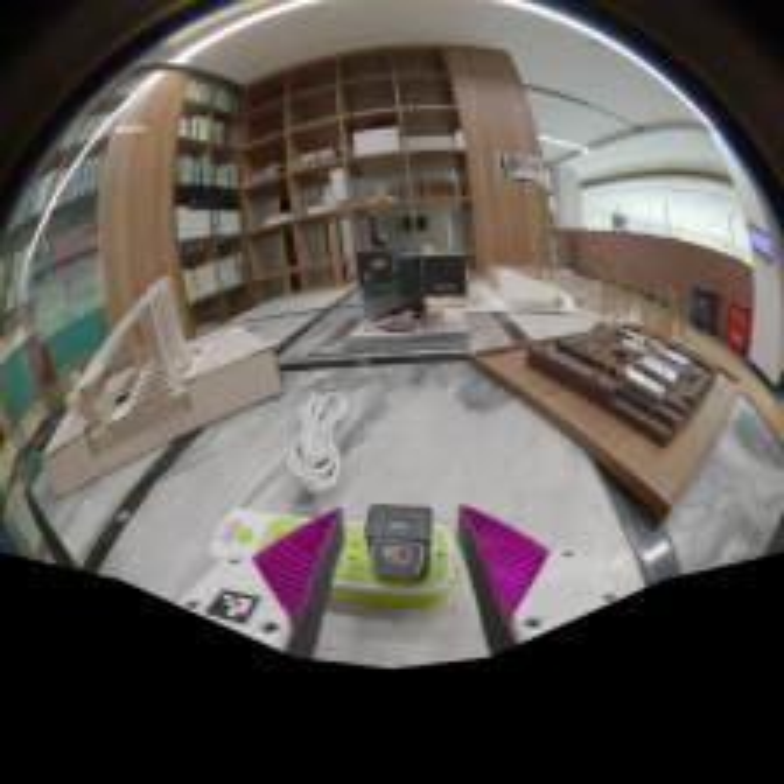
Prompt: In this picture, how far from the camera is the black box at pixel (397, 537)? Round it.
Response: Approximately 0.16 meters.

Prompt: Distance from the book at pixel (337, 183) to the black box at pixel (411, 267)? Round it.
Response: Approximately 2.26 meters.

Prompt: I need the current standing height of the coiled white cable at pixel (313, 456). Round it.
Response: Its top is 0.04 meters up.

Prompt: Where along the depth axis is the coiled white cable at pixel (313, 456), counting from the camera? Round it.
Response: Somewhere near 0.30 meters.

